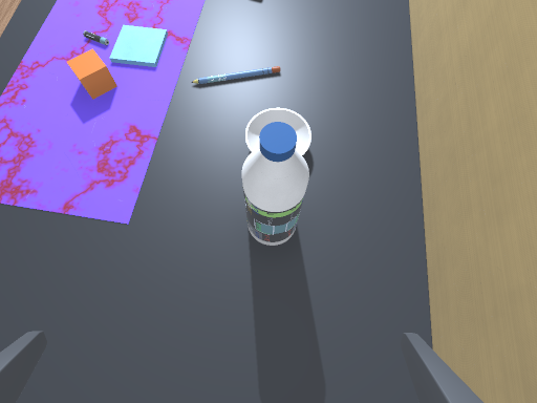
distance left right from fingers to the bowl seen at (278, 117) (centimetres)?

right: 3.1 centimetres

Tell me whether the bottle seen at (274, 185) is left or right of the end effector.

right

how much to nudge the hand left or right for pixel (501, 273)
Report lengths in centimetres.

right: 27.1 centimetres

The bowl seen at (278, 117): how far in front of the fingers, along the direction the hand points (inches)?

17.3 inches

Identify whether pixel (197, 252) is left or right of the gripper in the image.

left

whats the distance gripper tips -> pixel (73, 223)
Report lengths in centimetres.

43.2 centimetres

